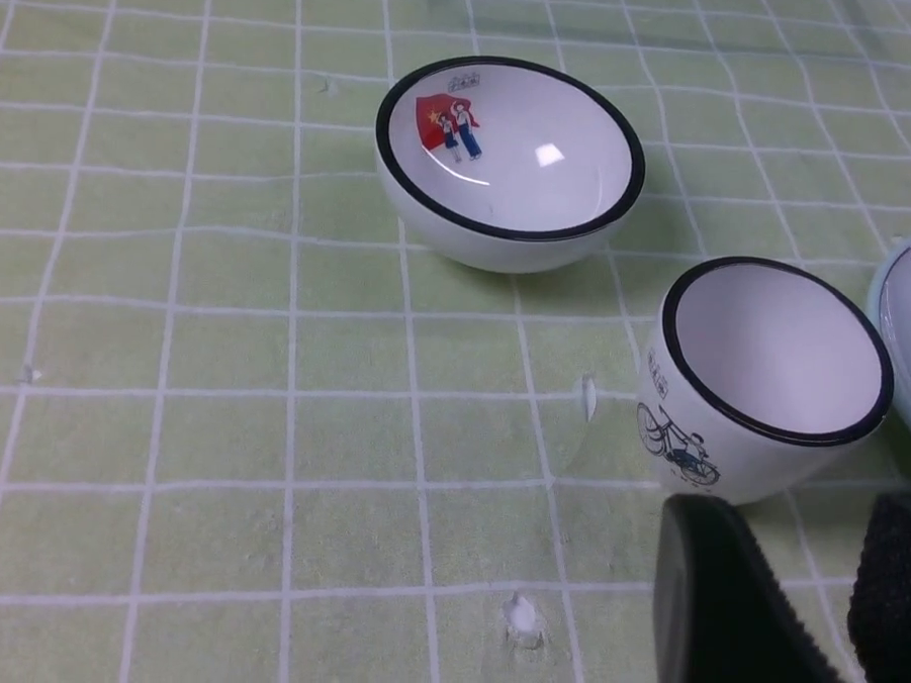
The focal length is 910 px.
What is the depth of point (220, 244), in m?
0.384
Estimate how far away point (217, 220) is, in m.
0.391
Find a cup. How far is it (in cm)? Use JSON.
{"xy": [763, 391], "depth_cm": 31.7}
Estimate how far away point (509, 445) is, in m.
0.345
